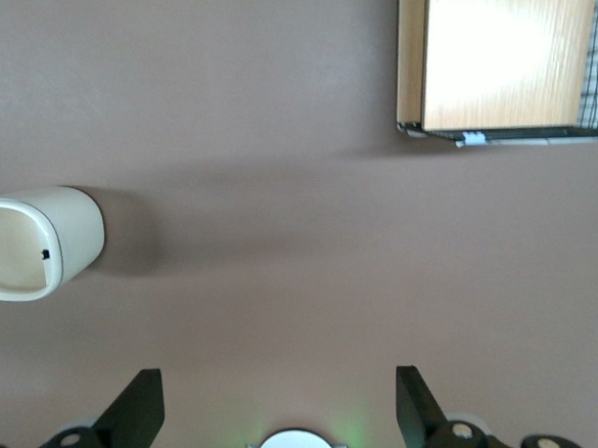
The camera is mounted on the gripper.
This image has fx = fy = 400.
Query: Please report the distance between the lens and the spot at [38, 243]. No need to be exact. Reply in plain English.
Result: The camera depth at the spot at [38, 243] is 52 cm.
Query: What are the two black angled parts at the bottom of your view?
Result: They appear to be the fingers of your own gripper.
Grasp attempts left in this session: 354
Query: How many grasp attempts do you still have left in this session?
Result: I have 354 grasp attempts left in this session.
Query: What's the range from the camera to the point at [135, 104]? No need to be exact. Reply in plain English.
Result: From the lens, the point at [135, 104] is about 57 cm away.
Query: Is the box at [508, 57] nearer to the camera than the point at [501, 221], or the other way round? Reply in plain English.
Result: Between the point at [501, 221] and the box at [508, 57], the one closer to the camera is the box at [508, 57].
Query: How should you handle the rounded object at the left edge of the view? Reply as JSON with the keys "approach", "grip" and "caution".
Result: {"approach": "move left until the whole object is in view", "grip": "close gently on opposite sides of its curved body", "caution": "avoid squeezing hard, as it may be hollow or contain something"}
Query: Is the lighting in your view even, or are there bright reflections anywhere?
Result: It is uneven, with a bright glare on the wood-grain surface at the upper right.
